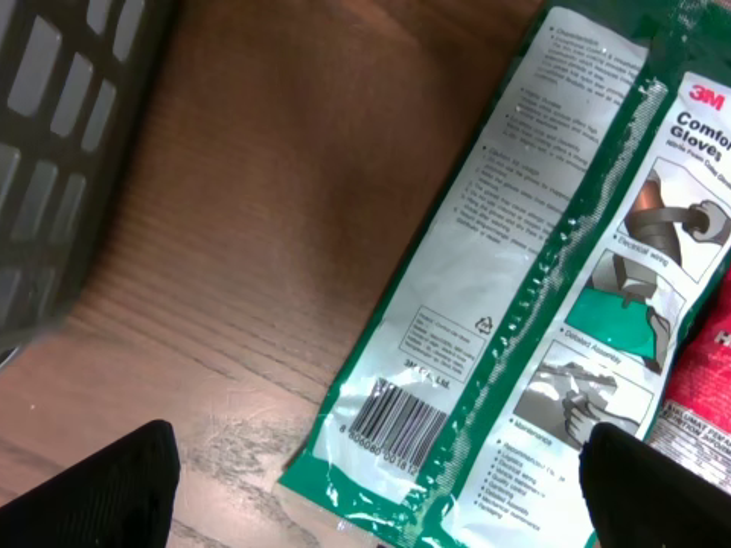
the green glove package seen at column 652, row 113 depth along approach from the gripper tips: 16.1 centimeters
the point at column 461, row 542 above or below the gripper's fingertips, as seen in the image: Below
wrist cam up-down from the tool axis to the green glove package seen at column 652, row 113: Up: 4.2 centimeters
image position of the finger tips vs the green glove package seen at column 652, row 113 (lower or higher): Lower
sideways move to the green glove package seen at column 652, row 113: Right: 12.7 centimeters
